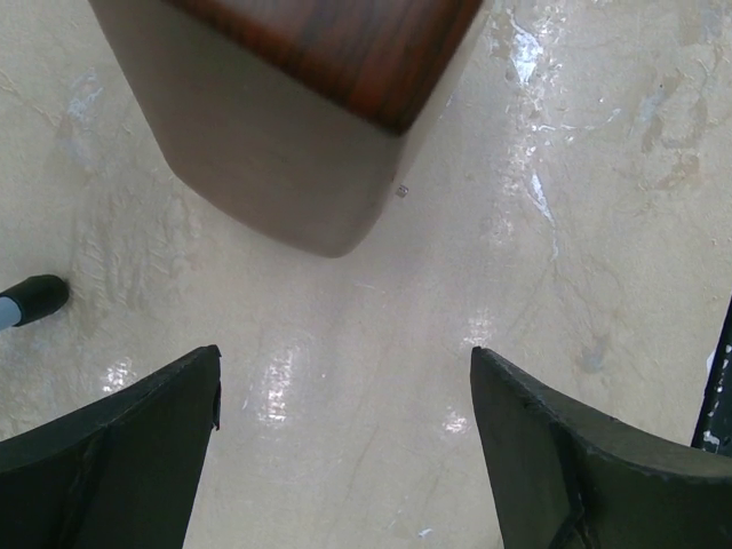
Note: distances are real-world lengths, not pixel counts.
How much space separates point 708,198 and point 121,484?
290 millimetres

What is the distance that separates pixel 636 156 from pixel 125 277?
266mm

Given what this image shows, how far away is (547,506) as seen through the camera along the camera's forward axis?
0.088 metres

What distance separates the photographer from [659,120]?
24.8 cm

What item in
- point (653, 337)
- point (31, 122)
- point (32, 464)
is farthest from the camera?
point (653, 337)

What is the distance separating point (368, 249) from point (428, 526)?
159 millimetres

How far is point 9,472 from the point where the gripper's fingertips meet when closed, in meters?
0.094

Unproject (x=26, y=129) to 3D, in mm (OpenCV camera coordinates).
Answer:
(-160, -68, 231)

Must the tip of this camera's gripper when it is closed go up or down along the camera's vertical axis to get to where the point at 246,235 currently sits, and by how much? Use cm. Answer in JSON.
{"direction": "up", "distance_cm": 4.5}

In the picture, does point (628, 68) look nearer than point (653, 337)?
Yes

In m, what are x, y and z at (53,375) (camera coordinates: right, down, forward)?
(-0.159, 0.051, 0.248)

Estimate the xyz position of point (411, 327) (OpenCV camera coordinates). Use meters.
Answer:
(0.024, 0.028, 0.256)

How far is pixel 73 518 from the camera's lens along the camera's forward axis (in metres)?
0.074

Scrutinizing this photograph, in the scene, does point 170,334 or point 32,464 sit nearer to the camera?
point 32,464

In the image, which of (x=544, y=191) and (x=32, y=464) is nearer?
(x=32, y=464)

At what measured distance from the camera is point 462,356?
0.260 metres

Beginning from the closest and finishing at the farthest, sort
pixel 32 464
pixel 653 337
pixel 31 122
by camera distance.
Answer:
1. pixel 32 464
2. pixel 31 122
3. pixel 653 337

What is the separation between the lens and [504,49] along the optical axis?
0.239 metres

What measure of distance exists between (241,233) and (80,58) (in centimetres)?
10.8

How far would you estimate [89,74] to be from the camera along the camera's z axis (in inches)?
9.03

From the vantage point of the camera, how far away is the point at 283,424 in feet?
0.850

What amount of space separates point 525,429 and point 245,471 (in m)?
0.203

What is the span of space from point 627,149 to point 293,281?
0.183 meters

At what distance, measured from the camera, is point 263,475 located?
0.262 m

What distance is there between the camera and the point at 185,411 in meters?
0.120

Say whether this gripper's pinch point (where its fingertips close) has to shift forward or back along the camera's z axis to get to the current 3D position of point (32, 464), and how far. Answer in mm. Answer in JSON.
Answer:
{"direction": "back", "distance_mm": 80}

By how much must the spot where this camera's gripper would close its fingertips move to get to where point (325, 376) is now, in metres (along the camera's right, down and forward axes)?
(-0.015, 0.028, 0.109)
